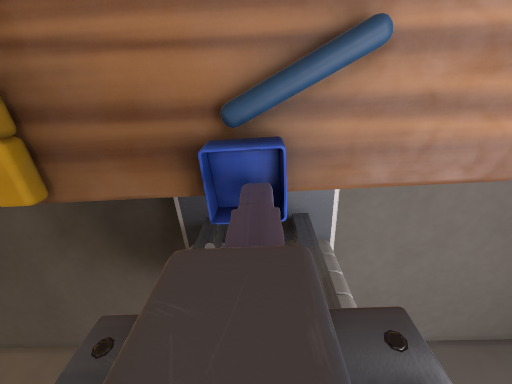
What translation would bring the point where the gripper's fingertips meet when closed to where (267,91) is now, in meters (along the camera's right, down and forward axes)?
(0.007, -0.066, -0.020)

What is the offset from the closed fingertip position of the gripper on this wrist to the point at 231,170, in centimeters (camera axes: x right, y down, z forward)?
(-1.9, -1.7, 0.4)

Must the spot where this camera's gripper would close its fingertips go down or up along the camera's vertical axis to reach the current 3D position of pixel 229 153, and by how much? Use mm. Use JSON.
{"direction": "up", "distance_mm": 29}

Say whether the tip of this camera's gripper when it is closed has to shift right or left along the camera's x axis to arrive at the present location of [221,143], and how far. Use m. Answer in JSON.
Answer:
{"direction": "left", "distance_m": 0.026}

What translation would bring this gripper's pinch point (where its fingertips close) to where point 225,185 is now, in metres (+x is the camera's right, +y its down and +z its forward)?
(-0.025, -0.006, 0.013)

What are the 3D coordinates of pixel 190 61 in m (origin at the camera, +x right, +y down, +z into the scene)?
(-0.045, -0.090, 0.158)

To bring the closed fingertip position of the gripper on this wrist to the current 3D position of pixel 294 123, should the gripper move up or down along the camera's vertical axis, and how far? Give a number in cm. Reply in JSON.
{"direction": "up", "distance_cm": 5.3}

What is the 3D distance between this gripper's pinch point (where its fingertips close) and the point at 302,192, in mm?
600

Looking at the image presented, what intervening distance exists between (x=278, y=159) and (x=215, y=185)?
54mm

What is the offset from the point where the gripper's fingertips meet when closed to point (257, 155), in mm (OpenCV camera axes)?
(0, -27, -3)

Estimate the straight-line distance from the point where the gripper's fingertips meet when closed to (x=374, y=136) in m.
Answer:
0.101

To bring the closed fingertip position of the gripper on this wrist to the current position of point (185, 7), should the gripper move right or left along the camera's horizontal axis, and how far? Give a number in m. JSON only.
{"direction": "left", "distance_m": 0.046}

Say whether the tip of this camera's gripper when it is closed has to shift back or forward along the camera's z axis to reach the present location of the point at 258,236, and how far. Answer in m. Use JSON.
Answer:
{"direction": "back", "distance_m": 0.062}

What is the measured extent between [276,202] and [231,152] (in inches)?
2.27

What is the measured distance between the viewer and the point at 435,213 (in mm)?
1023

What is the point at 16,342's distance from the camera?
4.945 ft

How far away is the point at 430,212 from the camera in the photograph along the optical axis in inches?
40.20

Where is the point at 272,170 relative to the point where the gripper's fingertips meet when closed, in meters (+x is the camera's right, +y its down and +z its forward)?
(0.011, -0.017, 0.004)

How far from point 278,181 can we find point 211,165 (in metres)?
0.053

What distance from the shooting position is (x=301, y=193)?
0.751 m
